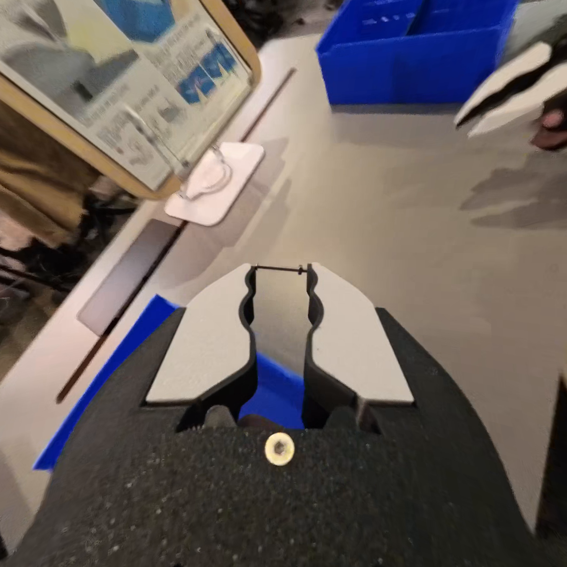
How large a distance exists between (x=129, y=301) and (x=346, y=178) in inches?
18.44

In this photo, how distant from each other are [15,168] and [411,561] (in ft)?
5.719

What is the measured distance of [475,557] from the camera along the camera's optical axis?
0.037 metres

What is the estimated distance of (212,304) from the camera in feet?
0.310

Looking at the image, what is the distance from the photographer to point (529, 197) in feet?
1.035

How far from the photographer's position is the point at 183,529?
0.129ft

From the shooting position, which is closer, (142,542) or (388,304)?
(142,542)

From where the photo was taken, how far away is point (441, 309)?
0.954 ft

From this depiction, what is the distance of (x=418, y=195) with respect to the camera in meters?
0.367

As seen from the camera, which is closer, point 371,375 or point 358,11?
point 371,375

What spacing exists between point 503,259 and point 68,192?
1.807 meters

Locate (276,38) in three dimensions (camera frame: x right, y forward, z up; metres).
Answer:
(-0.071, 2.445, 2.521)

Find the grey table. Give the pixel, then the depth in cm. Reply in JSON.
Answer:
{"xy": [383, 245], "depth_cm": 34.9}

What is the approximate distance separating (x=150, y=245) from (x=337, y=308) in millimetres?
523

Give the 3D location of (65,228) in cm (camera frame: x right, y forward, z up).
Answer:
(-114.9, 125.3, 29.2)

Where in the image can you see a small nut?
(301, 269)

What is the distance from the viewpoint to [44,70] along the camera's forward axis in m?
0.270

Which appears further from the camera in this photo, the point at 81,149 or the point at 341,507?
the point at 81,149

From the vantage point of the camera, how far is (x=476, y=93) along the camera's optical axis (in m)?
0.262
